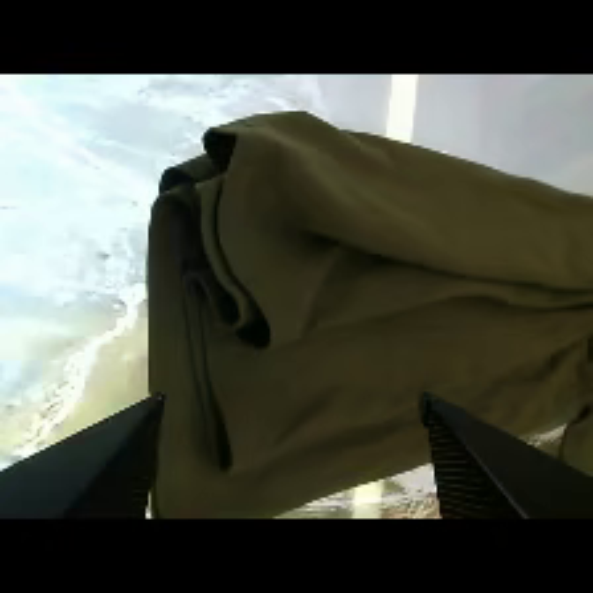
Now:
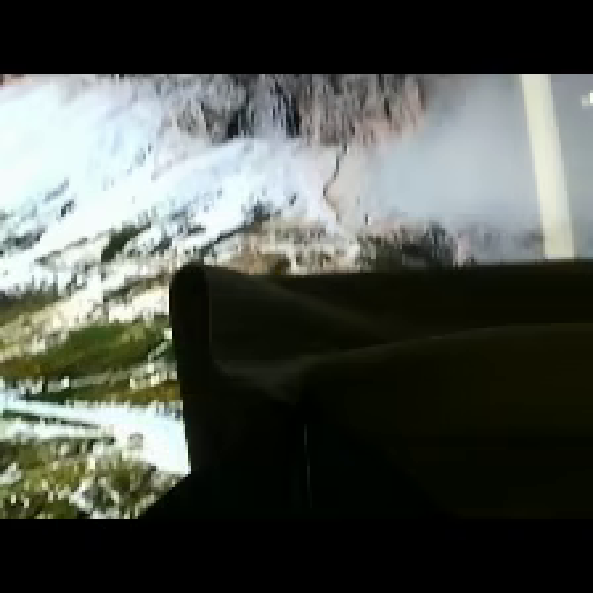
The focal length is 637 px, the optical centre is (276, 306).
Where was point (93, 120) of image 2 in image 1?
out of view
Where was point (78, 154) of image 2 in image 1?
out of view
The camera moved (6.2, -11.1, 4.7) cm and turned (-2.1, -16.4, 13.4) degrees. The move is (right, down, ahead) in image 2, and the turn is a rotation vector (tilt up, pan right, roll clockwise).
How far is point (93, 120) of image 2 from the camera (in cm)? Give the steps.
Match in image 1: out of view, so can't triangulate
Depth ~ 28.2 cm
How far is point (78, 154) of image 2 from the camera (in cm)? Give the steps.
Match in image 1: out of view, so can't triangulate
Depth ~ 27.9 cm
